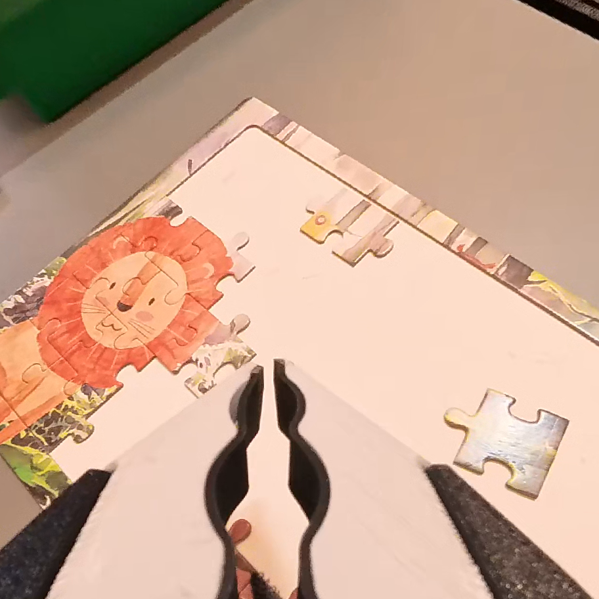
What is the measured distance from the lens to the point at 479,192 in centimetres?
26.5

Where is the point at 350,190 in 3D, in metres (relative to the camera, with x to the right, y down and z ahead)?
(0.023, -0.048, 0.275)

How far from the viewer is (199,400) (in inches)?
4.37

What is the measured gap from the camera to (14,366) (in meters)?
0.242

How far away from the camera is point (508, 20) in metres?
0.326

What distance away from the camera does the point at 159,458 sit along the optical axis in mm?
91

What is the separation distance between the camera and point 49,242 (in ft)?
0.925

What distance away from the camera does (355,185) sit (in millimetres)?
277

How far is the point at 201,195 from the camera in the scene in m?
0.286

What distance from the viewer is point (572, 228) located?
0.812 ft
